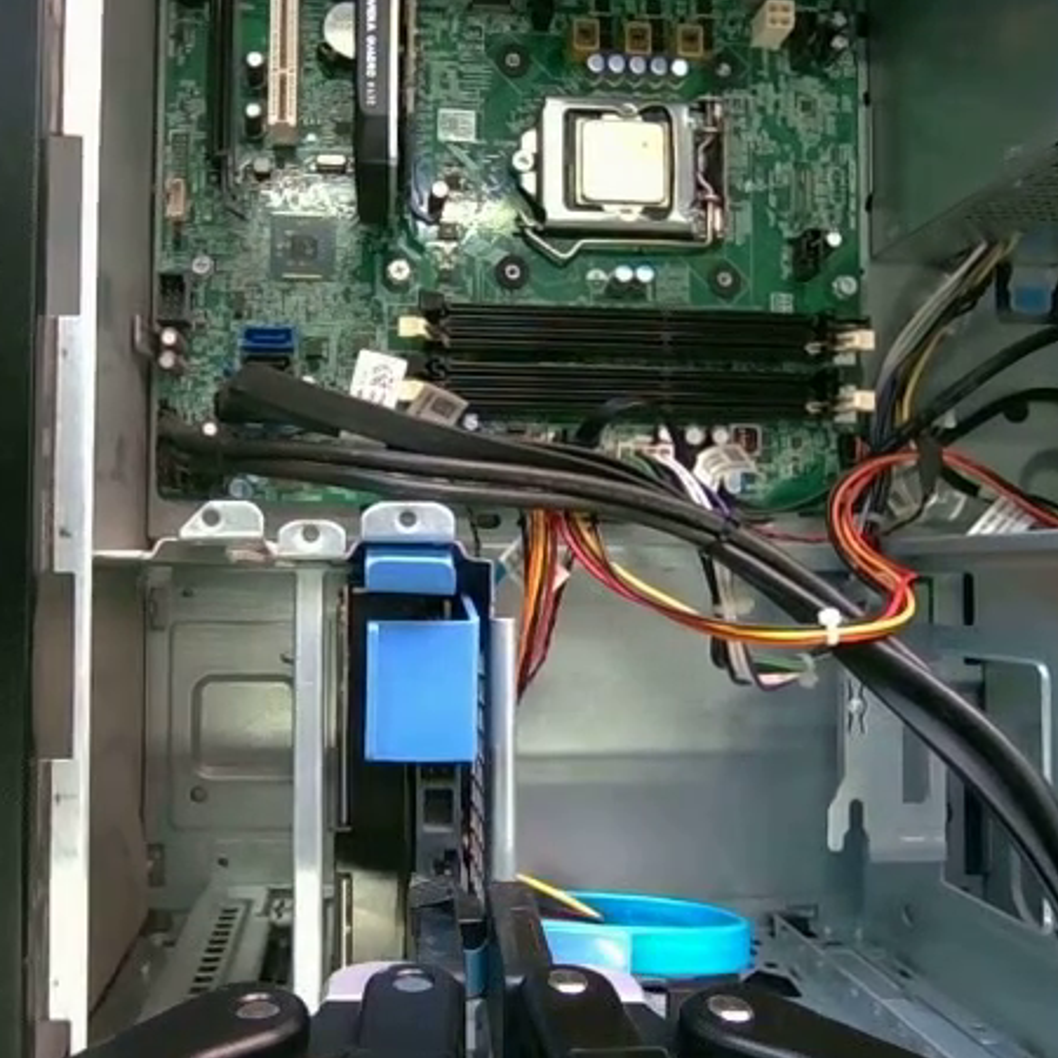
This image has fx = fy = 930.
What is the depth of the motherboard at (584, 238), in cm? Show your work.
Real span ≈ 24.7 cm
Opposite edges: (156, 238), (859, 238)
Span in the image = 859 - 156 = 703 px
Distance = focal length × real span / span in the image = 930 × 24.7 / 703 = 32.7 cm
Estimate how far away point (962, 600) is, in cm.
27.5
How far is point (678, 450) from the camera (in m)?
0.306
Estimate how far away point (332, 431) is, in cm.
25.0
